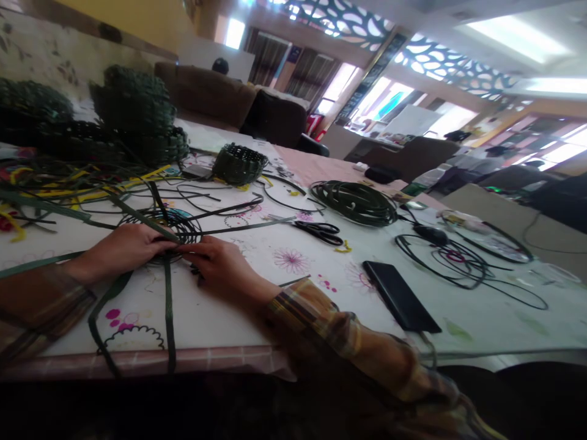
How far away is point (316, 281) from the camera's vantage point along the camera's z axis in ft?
1.234

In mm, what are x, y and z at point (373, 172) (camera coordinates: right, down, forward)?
(398, -340, 1223)

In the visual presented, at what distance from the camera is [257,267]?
1.104ft

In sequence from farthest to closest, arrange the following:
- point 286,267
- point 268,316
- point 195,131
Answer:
point 195,131
point 286,267
point 268,316

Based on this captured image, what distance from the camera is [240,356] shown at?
0.213 metres

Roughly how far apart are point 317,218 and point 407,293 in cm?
28.1

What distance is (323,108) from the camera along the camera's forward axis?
17.911 feet

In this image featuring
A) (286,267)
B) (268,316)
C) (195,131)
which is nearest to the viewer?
(268,316)

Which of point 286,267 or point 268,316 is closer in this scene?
point 268,316

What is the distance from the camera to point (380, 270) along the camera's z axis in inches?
19.57

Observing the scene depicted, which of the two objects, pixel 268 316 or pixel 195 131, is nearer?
pixel 268 316

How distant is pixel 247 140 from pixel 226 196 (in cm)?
72.9

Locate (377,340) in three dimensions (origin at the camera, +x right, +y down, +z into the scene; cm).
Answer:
(9.1, 18.5, 25.7)

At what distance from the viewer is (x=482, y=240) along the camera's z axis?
100.1 cm

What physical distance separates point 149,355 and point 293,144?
189.6cm

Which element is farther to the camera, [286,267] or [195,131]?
[195,131]

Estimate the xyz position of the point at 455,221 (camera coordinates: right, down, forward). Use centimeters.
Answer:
(65.5, 1.0, 108.2)

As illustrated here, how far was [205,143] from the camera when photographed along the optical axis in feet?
2.192

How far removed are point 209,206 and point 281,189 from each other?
0.292m

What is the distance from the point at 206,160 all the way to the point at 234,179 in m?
0.210

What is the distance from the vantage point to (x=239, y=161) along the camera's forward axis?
1.613ft

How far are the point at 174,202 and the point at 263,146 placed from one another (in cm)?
80.8

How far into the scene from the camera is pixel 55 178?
249 mm
